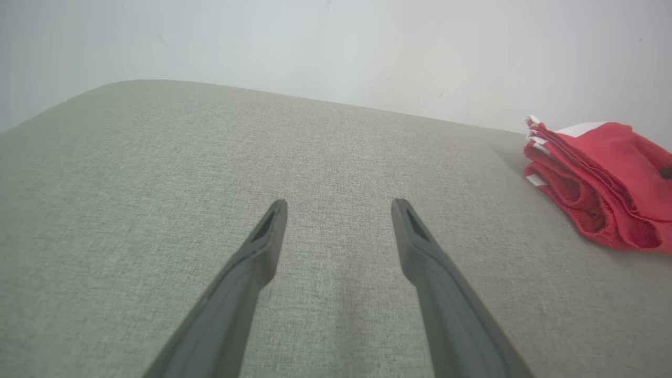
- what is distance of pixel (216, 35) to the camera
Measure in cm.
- 49.4 centimeters
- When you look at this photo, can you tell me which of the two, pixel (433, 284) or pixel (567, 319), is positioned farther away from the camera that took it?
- pixel (567, 319)
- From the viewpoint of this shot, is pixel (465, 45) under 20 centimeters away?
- no
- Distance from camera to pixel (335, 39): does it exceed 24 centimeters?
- yes
